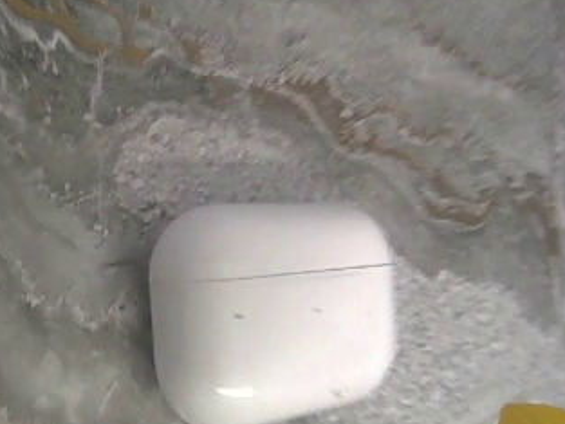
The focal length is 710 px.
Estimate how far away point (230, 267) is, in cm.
13.4
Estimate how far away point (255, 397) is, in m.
0.136
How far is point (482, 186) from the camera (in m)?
0.218
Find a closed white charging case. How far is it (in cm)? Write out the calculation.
Position in the image: (271, 313)
Edges: (267, 205), (279, 421)
Size in pixels = sqrt((279 - 267)^2 + (421 - 205)^2) = 216 px
Actual size ≈ 4.3 cm
Depth = focal length * actual size / size in pixels = 710 * 4.3 / 216 = 14.1 cm
